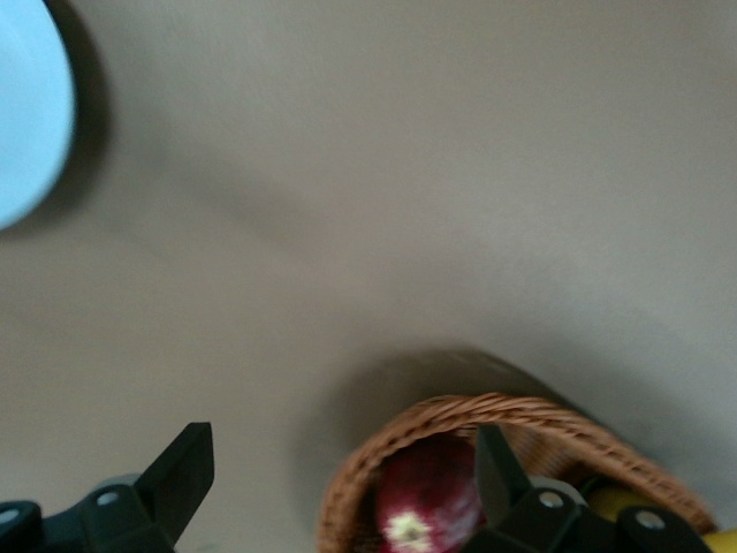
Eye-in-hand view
Per the wrist feed, pointing the jaws at the blue plate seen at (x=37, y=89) needs a move up.
In the photo, the blue plate is found to the left of the gripper.
For the fingertips to be even with the blue plate, the arm must advance 0.138m.
